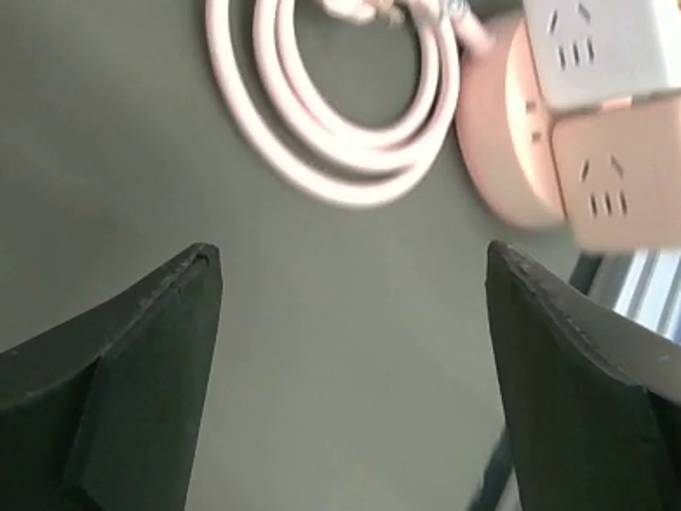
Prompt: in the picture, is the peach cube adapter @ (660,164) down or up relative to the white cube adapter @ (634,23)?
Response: down

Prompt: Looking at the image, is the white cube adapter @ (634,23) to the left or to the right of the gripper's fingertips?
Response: right

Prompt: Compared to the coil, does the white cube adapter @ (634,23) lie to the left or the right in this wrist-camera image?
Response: right

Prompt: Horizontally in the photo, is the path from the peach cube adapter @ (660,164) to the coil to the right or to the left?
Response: left

